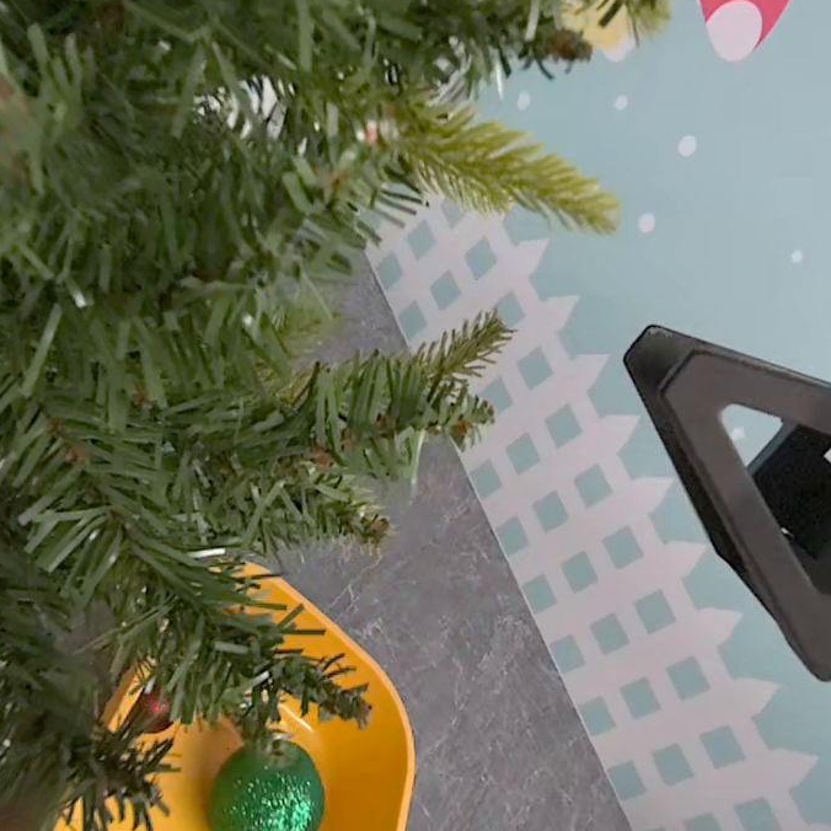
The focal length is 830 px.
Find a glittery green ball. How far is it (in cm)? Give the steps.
Location: (269, 793)
Edge pixels: (209, 805), (323, 805)
Size in the image = 323 - 209 = 114 px
Actual size ≈ 5.6 cm
Distance = focal length × actual size / size in the image = 830 × 5.6 / 114 = 40.8 cm
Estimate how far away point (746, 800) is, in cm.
71.0
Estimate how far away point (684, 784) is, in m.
0.742
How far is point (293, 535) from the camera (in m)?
0.218
